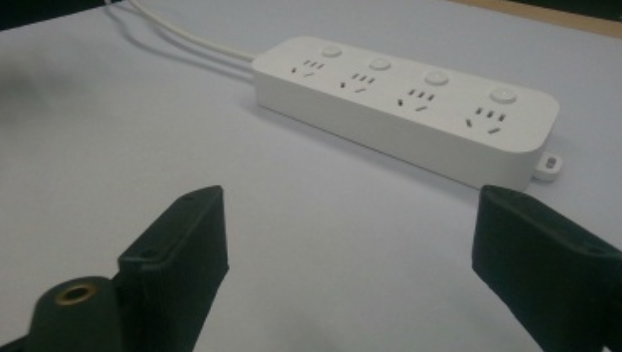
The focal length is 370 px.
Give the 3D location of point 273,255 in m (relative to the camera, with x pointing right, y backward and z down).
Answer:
(-0.019, -0.183, 0.040)

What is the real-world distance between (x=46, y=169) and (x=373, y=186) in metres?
0.22

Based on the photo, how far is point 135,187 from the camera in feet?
0.74

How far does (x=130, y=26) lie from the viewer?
1.425 ft

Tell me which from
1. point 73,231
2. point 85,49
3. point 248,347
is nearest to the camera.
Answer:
point 248,347

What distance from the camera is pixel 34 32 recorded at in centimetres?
43.6

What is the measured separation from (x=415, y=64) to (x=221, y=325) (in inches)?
8.06

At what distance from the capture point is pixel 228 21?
429 millimetres

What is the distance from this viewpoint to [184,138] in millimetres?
260

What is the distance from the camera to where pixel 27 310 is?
166mm

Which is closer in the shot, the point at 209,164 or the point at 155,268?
the point at 155,268

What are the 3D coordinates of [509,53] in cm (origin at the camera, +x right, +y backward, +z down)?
(17.7, -32.8, -11.0)

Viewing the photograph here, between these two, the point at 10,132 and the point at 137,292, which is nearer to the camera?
the point at 137,292

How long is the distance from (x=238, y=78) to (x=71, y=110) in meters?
0.14

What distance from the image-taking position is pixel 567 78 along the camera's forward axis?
11.46 inches

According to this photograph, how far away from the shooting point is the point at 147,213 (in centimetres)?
20.9

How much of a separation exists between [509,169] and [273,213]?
0.13 metres

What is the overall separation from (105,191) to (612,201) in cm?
29.1

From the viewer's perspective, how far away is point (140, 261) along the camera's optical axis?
2.52 inches

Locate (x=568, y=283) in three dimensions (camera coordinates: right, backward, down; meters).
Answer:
(0.049, -0.069, 0.021)

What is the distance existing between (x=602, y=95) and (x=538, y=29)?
12.5 cm

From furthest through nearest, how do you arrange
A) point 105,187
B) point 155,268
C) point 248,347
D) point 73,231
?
1. point 105,187
2. point 73,231
3. point 248,347
4. point 155,268

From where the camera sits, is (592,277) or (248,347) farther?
(248,347)
